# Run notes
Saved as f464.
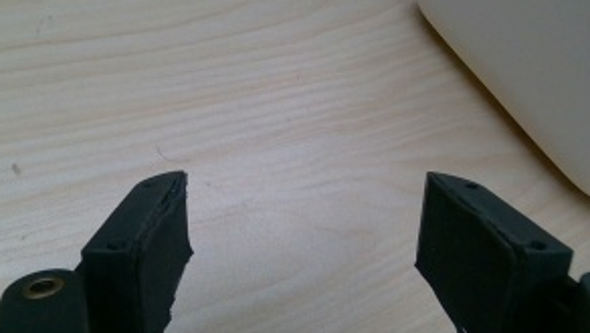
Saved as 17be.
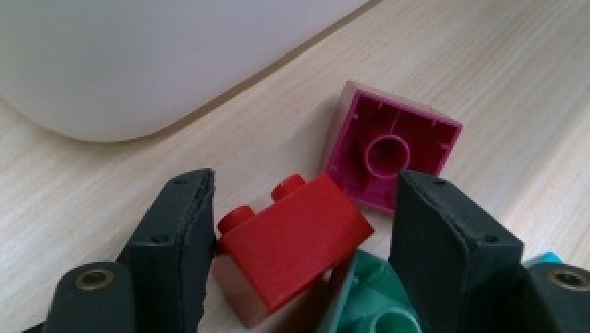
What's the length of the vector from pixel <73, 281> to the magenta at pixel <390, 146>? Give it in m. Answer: 0.095 m
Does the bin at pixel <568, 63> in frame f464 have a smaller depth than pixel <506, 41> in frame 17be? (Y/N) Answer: Y
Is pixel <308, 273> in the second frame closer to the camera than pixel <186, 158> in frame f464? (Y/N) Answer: Y
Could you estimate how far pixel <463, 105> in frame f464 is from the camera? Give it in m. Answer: 0.211 m
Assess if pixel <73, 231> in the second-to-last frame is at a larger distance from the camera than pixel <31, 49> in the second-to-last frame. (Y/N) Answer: N
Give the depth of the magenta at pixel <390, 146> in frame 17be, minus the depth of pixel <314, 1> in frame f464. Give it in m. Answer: -0.109 m
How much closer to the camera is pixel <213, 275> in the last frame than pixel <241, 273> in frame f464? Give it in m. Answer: 0.030 m
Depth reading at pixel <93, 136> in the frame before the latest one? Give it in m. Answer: 0.167 m
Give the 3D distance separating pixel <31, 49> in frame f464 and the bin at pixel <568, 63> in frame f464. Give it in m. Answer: 0.219 m
